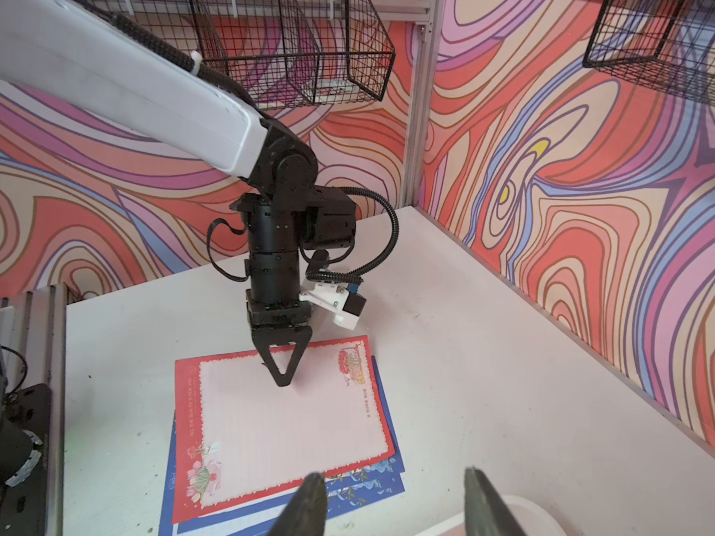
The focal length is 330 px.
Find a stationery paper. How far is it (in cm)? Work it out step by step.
Position in the image: (256, 432)
Opposite edges: (250, 351), (285, 489)
Size in the image = sqrt((285 - 250)^2 + (489 - 351)^2) = 142 px
True size ≈ 19.8 cm
Depth = focal length * true size / size in the image = 330 * 19.8 / 142 = 46.0 cm
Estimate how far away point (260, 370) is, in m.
0.488
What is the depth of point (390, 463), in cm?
41.6
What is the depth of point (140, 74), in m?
0.241
